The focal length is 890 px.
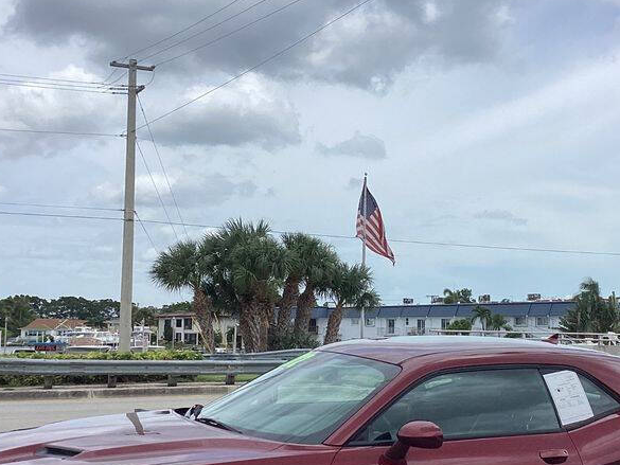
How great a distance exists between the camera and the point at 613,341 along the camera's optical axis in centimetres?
3822

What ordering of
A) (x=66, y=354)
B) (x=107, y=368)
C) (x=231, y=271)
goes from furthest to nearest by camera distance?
(x=231, y=271) > (x=66, y=354) > (x=107, y=368)

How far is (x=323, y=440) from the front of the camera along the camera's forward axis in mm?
3926

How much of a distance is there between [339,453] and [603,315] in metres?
64.1

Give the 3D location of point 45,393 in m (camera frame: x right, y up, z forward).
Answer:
(-5.37, -3.30, 18.58)

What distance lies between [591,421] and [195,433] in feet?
6.58

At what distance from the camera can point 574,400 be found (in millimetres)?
4485

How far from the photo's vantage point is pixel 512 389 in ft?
14.5

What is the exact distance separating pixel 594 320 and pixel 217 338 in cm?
2740

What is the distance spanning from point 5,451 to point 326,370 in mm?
1617

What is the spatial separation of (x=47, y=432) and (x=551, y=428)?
2491mm

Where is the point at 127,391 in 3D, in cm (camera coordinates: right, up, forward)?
(-388, -342, 1934)

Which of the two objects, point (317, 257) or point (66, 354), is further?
point (317, 257)

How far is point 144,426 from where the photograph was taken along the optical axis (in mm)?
4425

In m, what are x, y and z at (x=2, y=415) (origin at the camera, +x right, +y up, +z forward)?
(-4.82, -2.91, 14.40)

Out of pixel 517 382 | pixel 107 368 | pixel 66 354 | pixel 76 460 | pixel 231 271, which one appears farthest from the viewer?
pixel 231 271

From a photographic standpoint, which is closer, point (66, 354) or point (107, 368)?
point (107, 368)

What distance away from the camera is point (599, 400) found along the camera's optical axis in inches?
179

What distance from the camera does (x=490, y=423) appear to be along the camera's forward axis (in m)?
4.25

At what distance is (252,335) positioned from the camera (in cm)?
3589

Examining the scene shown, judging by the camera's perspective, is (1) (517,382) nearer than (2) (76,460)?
No

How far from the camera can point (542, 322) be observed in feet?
233

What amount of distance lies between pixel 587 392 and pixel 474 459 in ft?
2.94
